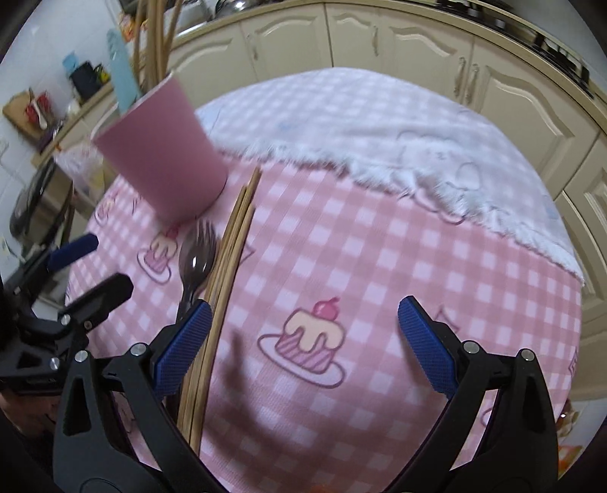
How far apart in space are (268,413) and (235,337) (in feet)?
0.17

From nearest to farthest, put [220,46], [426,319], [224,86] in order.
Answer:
[426,319] < [220,46] < [224,86]

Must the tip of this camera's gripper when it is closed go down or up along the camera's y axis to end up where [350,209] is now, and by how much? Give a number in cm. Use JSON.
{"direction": "up", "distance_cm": 5.3}

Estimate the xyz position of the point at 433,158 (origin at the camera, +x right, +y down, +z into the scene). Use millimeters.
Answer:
(106, -62, 167)

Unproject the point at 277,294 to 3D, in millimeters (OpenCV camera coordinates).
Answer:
(-18, 38, 142)

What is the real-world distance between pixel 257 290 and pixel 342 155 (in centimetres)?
12.2

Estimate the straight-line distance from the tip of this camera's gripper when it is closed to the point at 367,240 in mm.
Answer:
55

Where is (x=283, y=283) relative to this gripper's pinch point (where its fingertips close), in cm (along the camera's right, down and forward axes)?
(-1.5, -0.5, 1.6)

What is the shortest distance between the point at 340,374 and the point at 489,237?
5.48 inches

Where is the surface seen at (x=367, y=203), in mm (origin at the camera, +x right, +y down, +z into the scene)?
(45, -22, 164)

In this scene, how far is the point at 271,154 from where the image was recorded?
0.20 m

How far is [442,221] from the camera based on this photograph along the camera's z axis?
0.15m

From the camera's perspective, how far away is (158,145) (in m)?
0.12

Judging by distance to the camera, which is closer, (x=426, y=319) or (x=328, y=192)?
(x=426, y=319)

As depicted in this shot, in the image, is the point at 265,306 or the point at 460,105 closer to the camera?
the point at 265,306

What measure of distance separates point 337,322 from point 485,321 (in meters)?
0.10

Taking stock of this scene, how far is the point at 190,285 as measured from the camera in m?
0.15

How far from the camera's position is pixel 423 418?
0.09m

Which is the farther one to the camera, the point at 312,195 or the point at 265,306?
the point at 312,195

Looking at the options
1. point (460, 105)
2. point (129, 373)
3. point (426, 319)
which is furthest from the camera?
point (460, 105)

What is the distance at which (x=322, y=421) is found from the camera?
0.10 meters

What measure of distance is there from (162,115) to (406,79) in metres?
0.89

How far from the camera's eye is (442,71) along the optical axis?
0.51 meters

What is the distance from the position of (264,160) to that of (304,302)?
0.13 m

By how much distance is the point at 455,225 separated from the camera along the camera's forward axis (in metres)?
0.14

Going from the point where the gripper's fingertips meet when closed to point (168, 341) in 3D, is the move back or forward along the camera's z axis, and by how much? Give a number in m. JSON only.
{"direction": "back", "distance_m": 0.059}

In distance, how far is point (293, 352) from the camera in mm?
123
